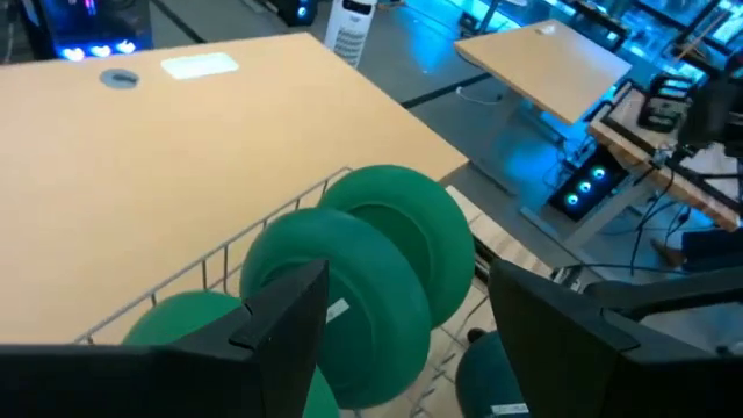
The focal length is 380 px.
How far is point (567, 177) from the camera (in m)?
2.71
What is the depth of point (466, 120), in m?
2.87
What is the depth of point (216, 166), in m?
0.76
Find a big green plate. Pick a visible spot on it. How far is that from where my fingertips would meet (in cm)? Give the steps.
Where the fingertips would meet: pixel (410, 278), depth ≈ 11.0 cm
Big green plate: pixel (377, 329), depth ≈ 37.6 cm
Ahead = object depth - fingertip depth = 37.6 - 11.0 = 26.6 cm
Right of the fingertips ≈ -0.8 cm
Down from the fingertips ≈ 9.8 cm
Straight-line distance = √(ahead² + right² + down²) = √(26.6² + (-0.8)² + 9.8²) = 28.4 cm
